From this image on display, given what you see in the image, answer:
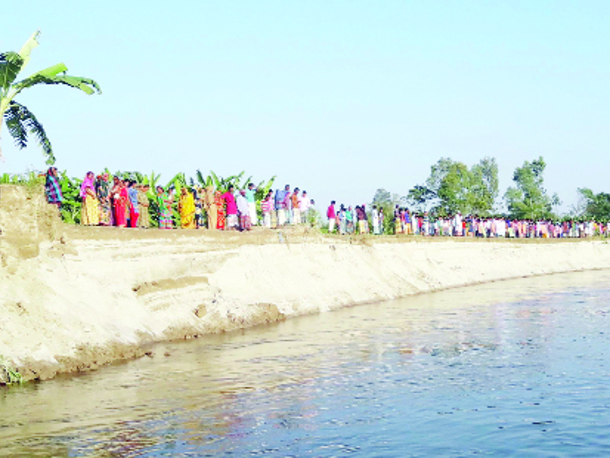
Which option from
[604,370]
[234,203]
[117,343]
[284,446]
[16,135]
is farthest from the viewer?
[234,203]

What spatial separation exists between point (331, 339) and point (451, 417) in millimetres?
9082

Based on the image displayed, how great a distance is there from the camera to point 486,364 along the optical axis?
1664cm

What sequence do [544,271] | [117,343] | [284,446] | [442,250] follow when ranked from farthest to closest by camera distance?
[544,271] > [442,250] > [117,343] > [284,446]

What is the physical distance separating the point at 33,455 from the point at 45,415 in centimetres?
238

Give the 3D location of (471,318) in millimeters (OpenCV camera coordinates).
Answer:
(5383, 2885, 25223)

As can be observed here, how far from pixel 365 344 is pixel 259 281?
311 inches

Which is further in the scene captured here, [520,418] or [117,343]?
[117,343]

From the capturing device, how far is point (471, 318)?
25.2 metres

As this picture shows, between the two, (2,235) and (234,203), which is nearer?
(2,235)

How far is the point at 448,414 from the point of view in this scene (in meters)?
12.2

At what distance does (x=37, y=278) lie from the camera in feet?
60.3

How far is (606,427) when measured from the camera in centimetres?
1097

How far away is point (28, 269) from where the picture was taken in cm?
1835

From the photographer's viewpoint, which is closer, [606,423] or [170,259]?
[606,423]

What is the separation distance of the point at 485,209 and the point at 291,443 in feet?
211

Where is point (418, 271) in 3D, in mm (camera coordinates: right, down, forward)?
(5642, 2088, 38963)

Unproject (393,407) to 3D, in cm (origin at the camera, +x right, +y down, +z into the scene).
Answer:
(145, 291, 1288)

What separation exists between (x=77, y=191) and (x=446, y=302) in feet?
48.3

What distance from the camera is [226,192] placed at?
29438 millimetres

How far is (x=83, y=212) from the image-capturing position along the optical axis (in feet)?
78.0

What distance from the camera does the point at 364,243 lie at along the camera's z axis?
3612 centimetres

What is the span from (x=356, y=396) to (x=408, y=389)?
1115 millimetres
